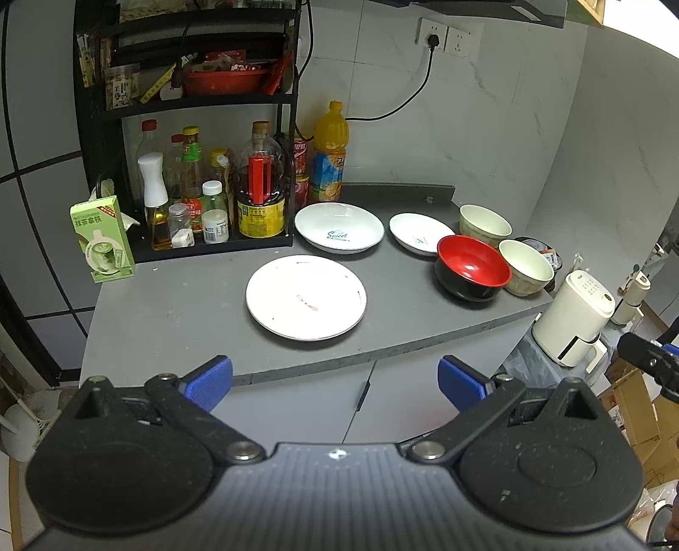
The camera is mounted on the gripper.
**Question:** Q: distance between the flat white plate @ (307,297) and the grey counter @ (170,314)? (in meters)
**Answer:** Roughly 0.236 m.

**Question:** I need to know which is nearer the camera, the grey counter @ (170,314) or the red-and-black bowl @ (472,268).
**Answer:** The grey counter.

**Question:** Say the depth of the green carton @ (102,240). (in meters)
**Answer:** Roughly 0.445 m.

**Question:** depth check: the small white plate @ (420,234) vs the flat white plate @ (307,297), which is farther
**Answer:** The small white plate.

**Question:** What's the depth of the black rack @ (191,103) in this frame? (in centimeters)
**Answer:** Roughly 43.4 cm.

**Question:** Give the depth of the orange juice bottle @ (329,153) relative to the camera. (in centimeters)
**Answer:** Roughly 66.7 cm.

